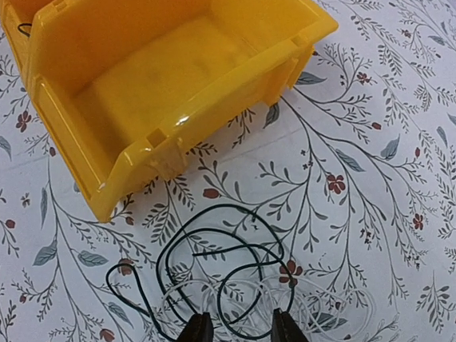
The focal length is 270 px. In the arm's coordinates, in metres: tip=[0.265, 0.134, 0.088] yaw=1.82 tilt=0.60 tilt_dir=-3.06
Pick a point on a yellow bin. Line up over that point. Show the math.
Yellow bin: pixel (133, 77)
Spot straight below the gripper: (226, 280)
Offset right in the picture ≈ -0.070 m
Offset up in the picture ≈ 0.151 m
Picture right, in the arm's axes = (cos(yaw), sin(yaw)) = (cos(1.82), sin(1.82)) = (-0.247, 0.969)
Picture up, in the arm's axes = (-sin(yaw), cos(yaw)) = (-0.969, -0.247)
Move = offset right × picture right + offset up × picture up = -0.070 × (-0.247, 0.969) + 0.151 × (-0.969, -0.247) = (-0.129, -0.105) m
New position = tip + move = (0.265, 0.134) + (-0.129, -0.105) = (0.136, 0.029) m
Distance to move = √((-0.129)² + (-0.105)²) = 0.166 m
Already lined up (within 0.02 m)? 0.166 ≥ 0.02, so no
